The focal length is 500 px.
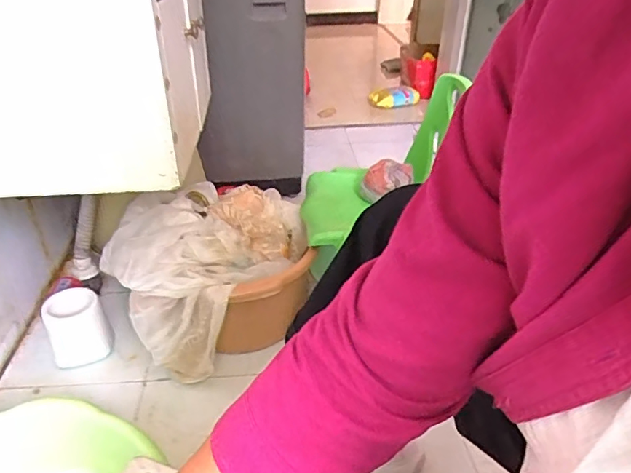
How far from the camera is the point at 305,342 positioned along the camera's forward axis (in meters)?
0.352

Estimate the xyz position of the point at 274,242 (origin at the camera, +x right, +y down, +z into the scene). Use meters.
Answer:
(-0.085, 0.013, 1.022)

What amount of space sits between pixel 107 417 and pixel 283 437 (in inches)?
19.63

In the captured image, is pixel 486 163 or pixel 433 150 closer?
pixel 486 163

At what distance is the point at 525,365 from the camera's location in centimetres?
24.9

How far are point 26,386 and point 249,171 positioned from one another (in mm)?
809

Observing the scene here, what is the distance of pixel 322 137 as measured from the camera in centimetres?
202.4

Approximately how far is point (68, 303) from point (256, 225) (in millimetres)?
440

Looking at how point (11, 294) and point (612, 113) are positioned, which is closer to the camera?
point (612, 113)

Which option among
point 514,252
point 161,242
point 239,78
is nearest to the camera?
point 514,252

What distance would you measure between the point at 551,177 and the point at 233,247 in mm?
806

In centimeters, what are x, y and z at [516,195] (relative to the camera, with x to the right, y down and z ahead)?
(8.3, -1.7, 21.2)

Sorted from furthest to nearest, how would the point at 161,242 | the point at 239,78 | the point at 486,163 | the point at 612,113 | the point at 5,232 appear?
the point at 239,78 → the point at 5,232 → the point at 161,242 → the point at 486,163 → the point at 612,113

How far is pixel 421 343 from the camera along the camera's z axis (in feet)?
0.943

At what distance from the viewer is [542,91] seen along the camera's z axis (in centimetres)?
19.9

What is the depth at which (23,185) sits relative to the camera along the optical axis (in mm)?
774

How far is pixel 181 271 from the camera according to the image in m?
0.917

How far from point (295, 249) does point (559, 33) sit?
0.902m

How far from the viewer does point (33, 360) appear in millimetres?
1026

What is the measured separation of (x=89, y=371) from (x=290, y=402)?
0.832m

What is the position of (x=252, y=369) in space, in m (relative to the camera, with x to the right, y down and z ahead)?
(-0.131, 0.275, 1.026)

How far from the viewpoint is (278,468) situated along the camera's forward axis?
13.02 inches

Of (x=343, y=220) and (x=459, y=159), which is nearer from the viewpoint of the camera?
(x=459, y=159)
